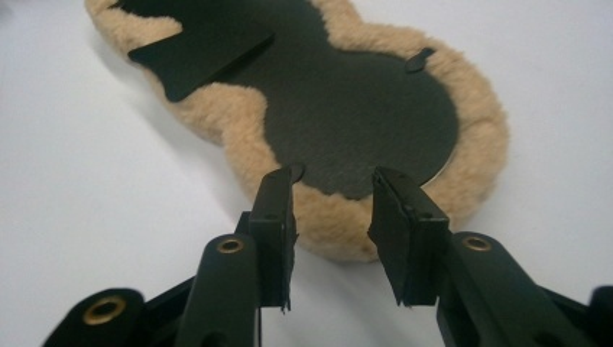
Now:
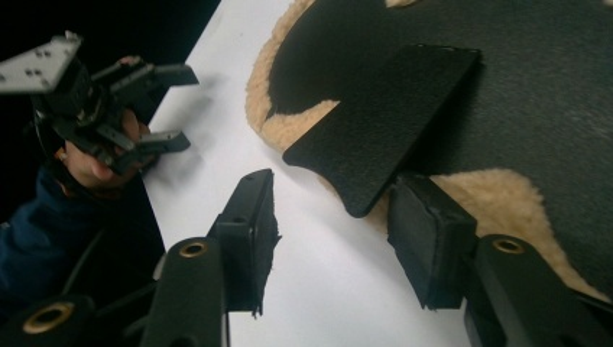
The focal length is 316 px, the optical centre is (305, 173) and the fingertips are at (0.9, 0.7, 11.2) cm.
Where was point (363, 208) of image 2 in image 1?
[177, 97]
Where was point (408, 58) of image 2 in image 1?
[236, 19]
